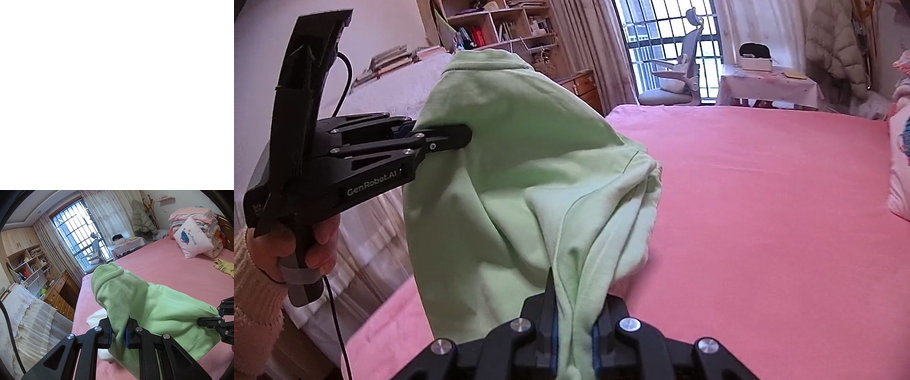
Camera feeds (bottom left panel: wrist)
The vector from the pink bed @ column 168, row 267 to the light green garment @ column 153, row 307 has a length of 752 millimetres.
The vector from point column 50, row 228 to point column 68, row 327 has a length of 2235 millimetres.
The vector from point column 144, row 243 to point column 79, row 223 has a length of 1780 millimetres.
